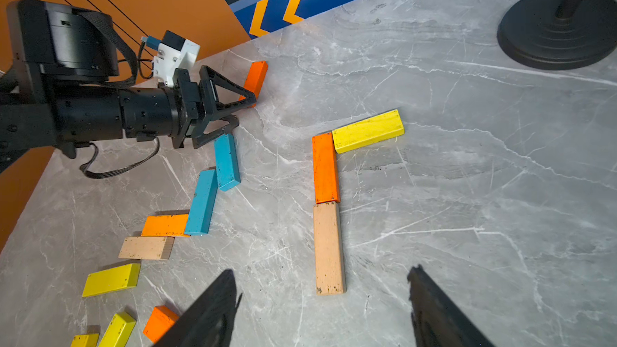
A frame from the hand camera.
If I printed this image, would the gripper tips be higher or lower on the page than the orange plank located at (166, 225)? lower
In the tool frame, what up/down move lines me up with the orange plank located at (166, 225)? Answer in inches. 7 in down
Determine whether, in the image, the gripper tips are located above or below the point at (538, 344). above
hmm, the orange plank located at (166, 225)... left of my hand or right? left
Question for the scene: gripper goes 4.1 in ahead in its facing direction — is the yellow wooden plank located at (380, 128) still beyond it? yes
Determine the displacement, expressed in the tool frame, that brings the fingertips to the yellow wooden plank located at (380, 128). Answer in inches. 3 in to the right, 1 in down, 9 in forward
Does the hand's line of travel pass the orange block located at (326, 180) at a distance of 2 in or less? no
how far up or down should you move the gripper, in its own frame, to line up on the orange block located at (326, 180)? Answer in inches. 3 in down
